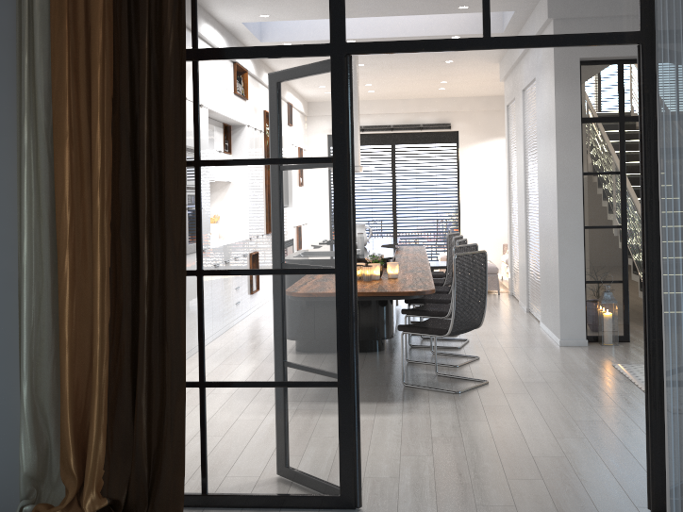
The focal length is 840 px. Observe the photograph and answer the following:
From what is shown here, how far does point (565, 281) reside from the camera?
790 cm

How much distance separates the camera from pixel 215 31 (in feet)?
12.6

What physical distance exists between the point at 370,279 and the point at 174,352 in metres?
3.07

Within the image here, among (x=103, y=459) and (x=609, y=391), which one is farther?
(x=609, y=391)

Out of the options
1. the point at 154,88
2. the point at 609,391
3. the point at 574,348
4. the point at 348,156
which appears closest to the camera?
the point at 154,88

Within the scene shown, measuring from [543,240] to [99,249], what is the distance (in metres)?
6.04

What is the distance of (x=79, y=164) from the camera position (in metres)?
3.65

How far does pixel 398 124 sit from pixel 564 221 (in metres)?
8.56

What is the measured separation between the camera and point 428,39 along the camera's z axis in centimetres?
377

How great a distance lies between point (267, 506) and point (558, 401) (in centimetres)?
265

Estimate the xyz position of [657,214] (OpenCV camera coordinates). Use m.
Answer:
(1.40, -0.19, 3.72)

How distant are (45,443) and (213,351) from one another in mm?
831

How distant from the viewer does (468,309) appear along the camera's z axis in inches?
246

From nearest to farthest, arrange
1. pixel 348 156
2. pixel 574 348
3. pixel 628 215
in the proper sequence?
pixel 348 156
pixel 574 348
pixel 628 215

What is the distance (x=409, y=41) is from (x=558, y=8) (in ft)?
2.23

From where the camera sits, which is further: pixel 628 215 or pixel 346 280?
pixel 628 215

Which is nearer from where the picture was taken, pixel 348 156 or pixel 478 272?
pixel 348 156

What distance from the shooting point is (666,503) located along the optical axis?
3811 millimetres

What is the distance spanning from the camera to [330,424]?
12.9 feet

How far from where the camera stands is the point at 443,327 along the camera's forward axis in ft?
20.8

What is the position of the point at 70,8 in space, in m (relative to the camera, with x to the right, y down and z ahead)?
(-1.20, -1.10, 3.63)

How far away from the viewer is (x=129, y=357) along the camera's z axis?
3637mm

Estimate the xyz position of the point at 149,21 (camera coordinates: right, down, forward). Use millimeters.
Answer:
(-831, -1015, 3551)
